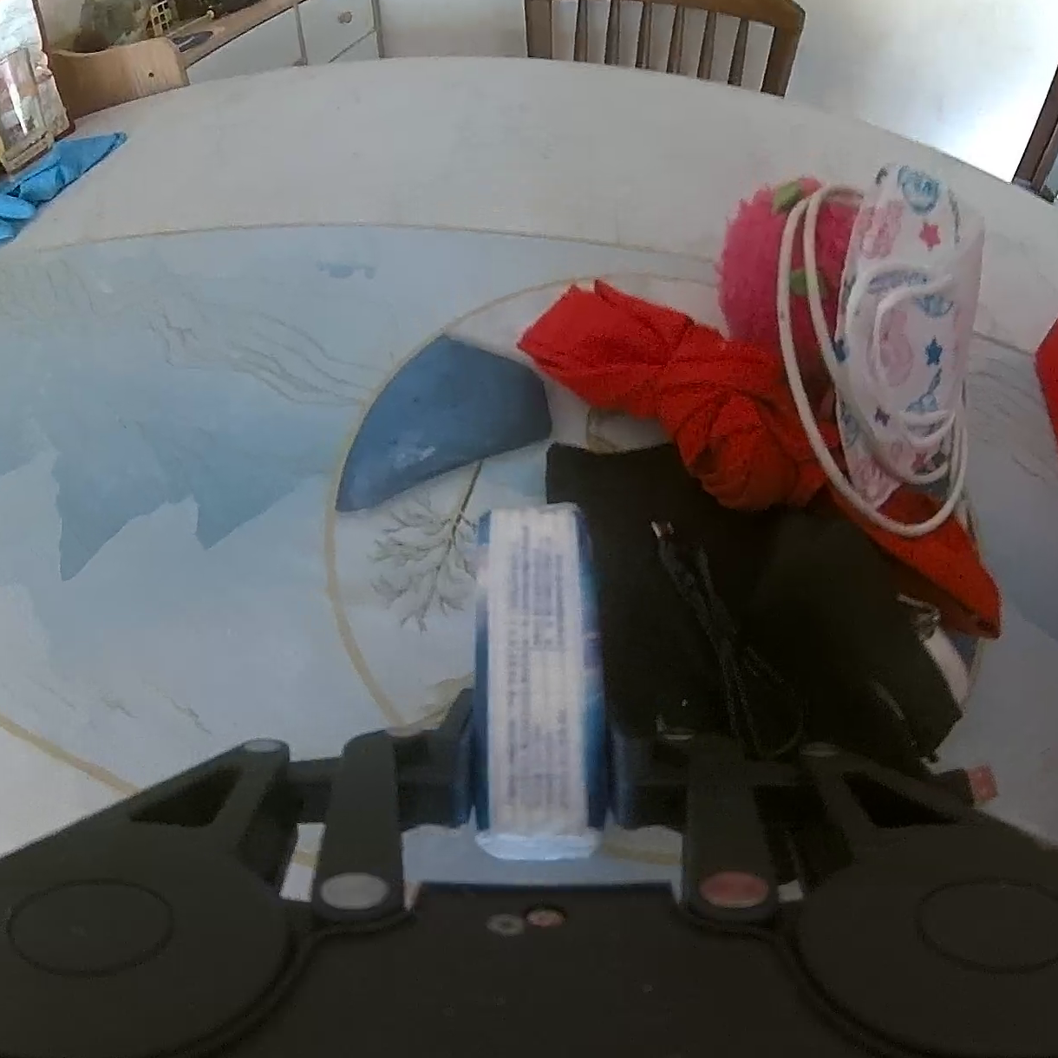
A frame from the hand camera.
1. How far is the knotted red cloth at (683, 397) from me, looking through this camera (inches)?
7.4in
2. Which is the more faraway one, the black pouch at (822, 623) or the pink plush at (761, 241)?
the pink plush
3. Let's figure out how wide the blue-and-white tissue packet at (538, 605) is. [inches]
1.0in
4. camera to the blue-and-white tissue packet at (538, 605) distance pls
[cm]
13.0cm
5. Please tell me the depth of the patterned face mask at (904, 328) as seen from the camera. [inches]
6.5in
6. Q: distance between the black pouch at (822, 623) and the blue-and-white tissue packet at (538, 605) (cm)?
7.6cm
